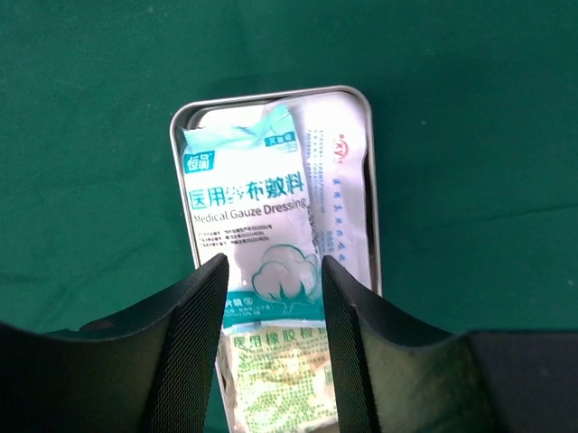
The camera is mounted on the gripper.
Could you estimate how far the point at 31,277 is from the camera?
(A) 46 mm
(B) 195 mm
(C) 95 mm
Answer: (B) 195 mm
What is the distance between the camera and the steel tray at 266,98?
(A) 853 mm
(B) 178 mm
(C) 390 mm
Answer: (B) 178 mm
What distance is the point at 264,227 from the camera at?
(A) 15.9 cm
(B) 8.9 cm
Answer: (A) 15.9 cm
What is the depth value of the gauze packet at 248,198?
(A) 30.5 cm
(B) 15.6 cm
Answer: (B) 15.6 cm
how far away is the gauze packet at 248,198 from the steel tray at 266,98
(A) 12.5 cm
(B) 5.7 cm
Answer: (B) 5.7 cm
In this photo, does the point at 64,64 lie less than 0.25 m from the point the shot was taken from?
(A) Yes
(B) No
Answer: (A) Yes
